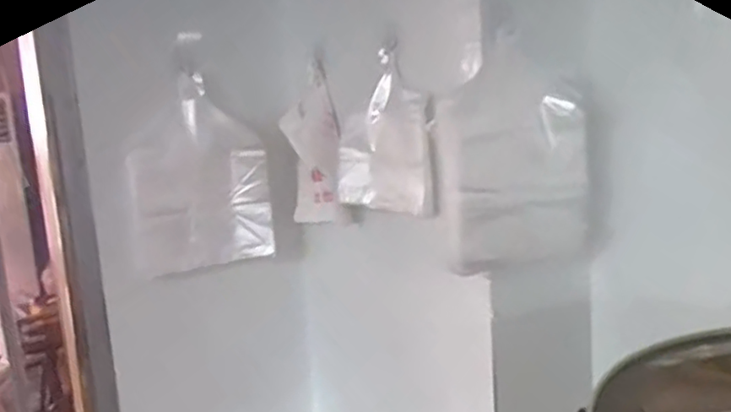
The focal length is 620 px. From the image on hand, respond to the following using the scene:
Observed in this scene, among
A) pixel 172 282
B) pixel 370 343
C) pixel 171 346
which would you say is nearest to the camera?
pixel 172 282

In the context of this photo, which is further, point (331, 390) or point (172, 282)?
point (331, 390)

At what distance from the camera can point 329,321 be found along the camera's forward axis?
5.013ft

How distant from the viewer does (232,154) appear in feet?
3.957

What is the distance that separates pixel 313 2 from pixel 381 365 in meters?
0.913

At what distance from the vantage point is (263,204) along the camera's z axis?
1260 millimetres

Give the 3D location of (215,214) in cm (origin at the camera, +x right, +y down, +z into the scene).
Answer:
(-28.5, 1.5, 118.4)

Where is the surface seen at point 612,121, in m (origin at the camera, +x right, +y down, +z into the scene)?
(0.406, -0.139, 1.021)

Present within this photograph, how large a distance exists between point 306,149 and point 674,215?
2.196ft

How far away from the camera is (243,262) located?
1.289 meters

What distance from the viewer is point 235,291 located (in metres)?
1.339

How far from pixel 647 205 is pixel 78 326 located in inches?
44.38

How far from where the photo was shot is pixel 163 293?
1220mm

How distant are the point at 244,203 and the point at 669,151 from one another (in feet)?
2.560

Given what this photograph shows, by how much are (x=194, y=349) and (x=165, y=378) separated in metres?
0.094

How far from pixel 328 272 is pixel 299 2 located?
59.6cm

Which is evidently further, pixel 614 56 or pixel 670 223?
pixel 614 56

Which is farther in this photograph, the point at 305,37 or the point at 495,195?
the point at 305,37

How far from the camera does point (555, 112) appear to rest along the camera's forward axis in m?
0.846

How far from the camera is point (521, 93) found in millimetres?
870

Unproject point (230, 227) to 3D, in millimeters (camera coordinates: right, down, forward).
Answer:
(-265, 42, 1221)

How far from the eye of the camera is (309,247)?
1.366 meters

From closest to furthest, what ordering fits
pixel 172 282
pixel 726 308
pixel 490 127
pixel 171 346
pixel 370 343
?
pixel 490 127 → pixel 726 308 → pixel 172 282 → pixel 171 346 → pixel 370 343
